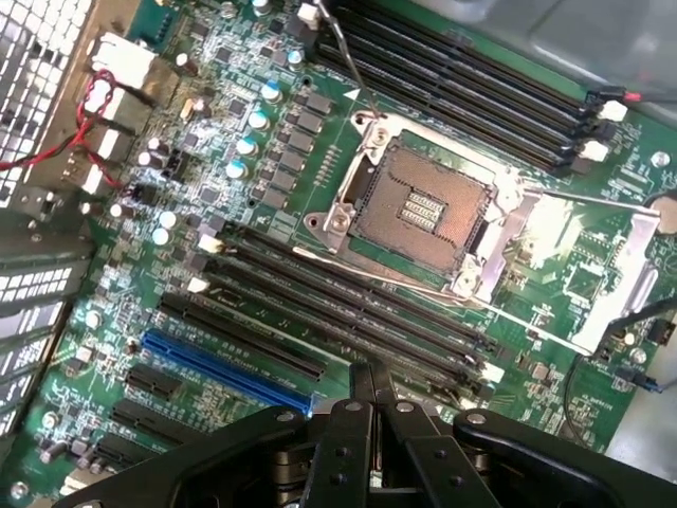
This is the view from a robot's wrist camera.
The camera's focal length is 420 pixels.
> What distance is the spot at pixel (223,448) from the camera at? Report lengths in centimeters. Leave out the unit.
8.9
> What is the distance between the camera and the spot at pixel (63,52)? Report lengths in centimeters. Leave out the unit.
16.5
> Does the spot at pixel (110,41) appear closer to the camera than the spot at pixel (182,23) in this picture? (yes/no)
yes
